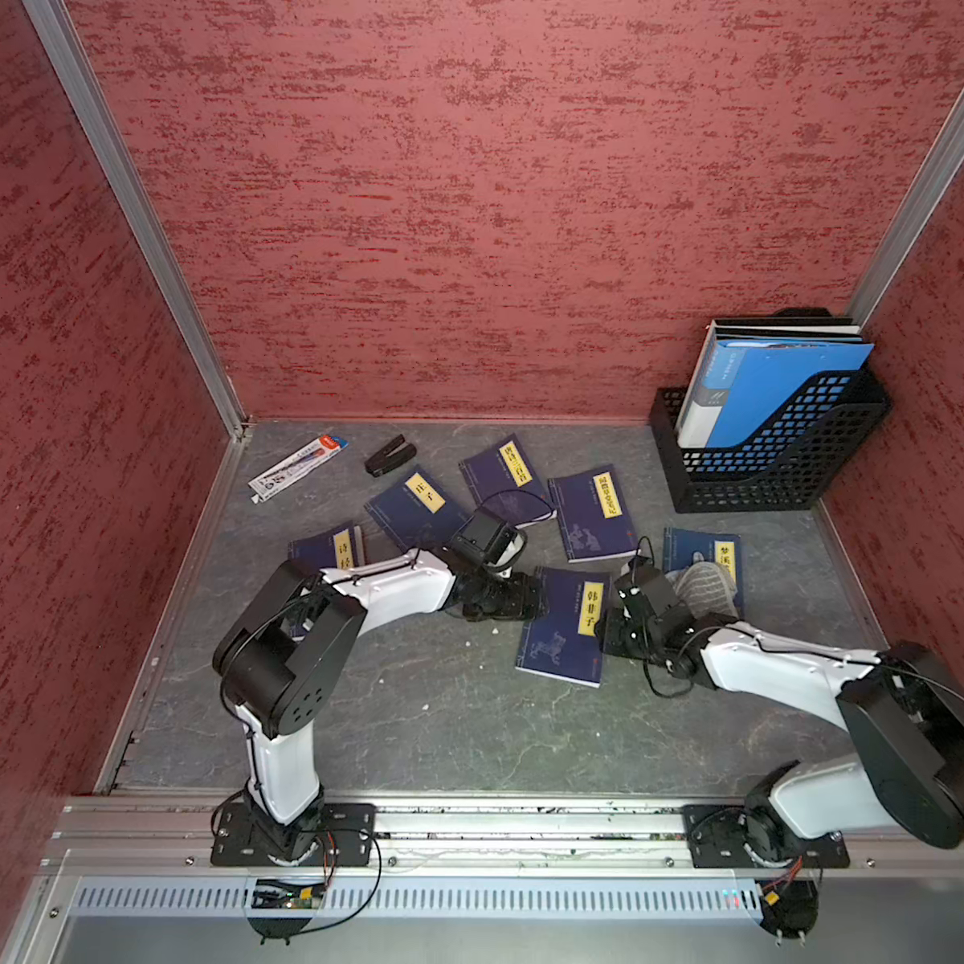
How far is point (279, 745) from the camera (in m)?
0.530
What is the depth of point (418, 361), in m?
1.144
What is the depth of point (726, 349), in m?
0.911
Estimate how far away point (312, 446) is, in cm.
117.6
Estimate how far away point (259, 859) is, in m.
0.733
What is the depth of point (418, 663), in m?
0.908
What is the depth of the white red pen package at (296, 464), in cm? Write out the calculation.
Endpoints: (251, 493), (341, 435)
Physical size ≈ 20.6 cm
Size in the image = sqrt((341 - 251)^2 + (493 - 435)^2) = 107 px
Focal length ≈ 580 px
Distance from the camera = focal length * physical size / size in the image = 580 * 20.6 / 107 = 111.7 cm
